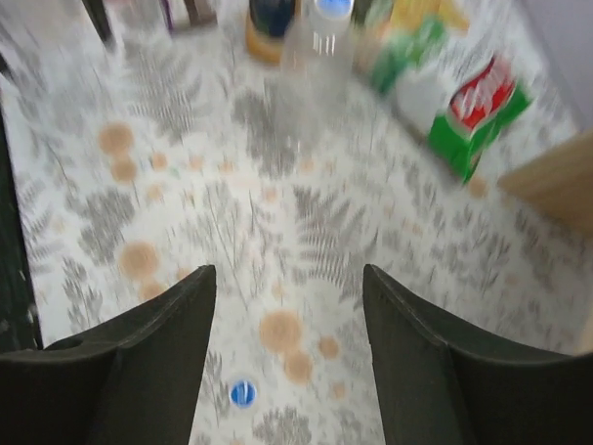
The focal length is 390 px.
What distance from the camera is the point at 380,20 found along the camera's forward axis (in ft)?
1.298

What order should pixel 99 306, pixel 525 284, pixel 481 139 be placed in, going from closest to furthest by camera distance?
1. pixel 99 306
2. pixel 481 139
3. pixel 525 284

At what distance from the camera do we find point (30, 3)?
1.451 ft

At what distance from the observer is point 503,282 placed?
0.440m

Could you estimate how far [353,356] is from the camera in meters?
0.403

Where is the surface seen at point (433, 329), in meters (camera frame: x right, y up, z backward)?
(0.031, -0.024, -0.086)

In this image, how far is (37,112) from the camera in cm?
41.6

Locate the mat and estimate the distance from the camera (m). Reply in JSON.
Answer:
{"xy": [286, 271], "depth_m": 0.413}

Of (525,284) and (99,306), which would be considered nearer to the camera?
(99,306)

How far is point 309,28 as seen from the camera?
287mm

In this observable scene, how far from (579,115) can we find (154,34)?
54.9 centimetres

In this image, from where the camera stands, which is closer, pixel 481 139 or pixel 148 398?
pixel 148 398

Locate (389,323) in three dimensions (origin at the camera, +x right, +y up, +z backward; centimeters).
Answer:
(2.6, -2.8, -10.8)

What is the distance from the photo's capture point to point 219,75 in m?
0.452

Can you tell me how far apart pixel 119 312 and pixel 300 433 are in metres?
0.219

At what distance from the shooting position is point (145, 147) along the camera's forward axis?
42.3cm

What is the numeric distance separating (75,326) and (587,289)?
57.0 cm

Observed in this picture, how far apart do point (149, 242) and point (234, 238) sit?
0.089 m
